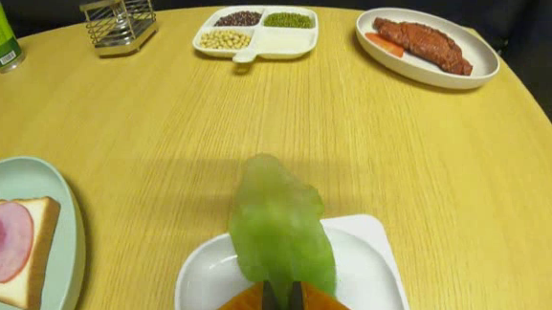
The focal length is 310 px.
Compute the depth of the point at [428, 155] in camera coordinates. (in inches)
10.7
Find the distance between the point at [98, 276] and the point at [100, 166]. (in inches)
4.8
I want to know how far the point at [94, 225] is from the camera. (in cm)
22.0
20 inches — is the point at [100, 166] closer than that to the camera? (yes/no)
yes
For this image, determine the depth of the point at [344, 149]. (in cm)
27.8
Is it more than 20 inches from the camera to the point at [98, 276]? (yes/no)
no
